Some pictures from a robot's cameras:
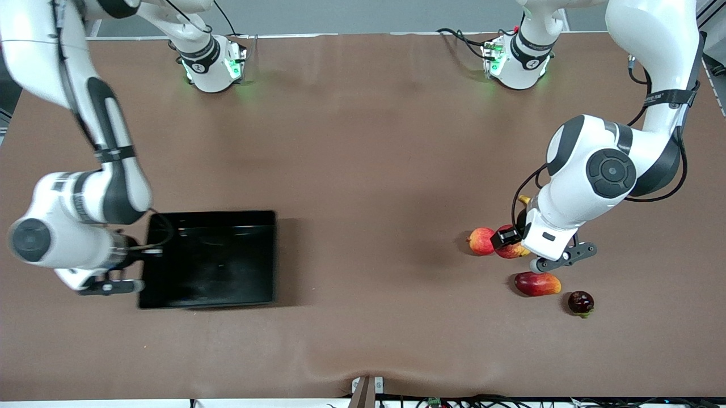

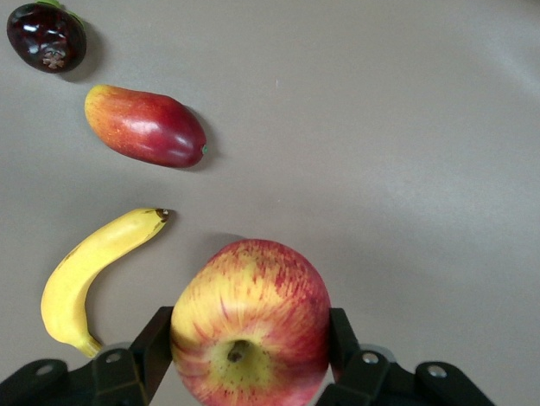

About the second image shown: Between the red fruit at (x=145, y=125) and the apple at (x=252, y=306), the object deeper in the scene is the red fruit.
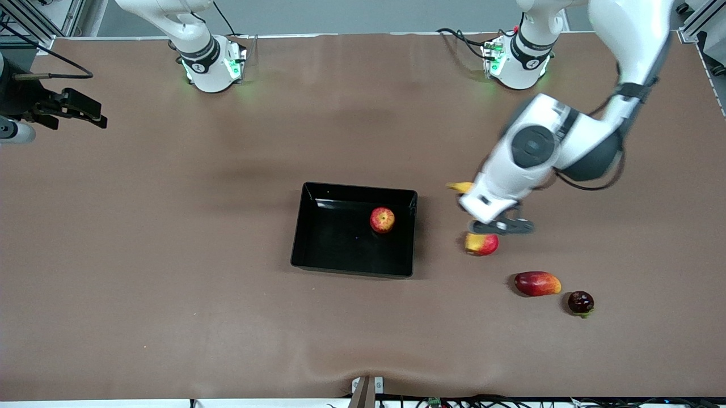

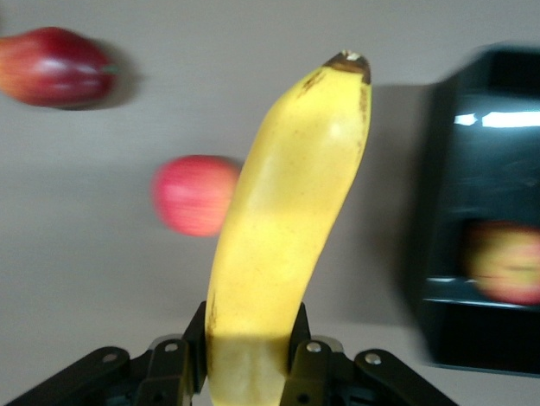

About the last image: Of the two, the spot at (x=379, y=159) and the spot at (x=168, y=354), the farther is the spot at (x=379, y=159).
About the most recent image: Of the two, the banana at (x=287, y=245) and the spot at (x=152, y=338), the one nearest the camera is the banana at (x=287, y=245).
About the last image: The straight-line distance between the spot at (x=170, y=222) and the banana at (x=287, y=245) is 20.6cm.
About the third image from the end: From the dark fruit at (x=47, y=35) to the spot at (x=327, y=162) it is 29.1cm.
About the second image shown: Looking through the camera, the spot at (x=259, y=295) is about 12.2cm away.
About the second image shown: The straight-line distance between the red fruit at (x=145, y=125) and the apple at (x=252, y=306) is 23.5cm.
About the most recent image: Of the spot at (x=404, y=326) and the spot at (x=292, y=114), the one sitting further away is the spot at (x=404, y=326).
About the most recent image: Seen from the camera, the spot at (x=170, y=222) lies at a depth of 29.5cm.
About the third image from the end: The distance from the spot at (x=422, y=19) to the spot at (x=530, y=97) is 14.7cm.
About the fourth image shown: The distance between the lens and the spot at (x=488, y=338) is 29.7cm.
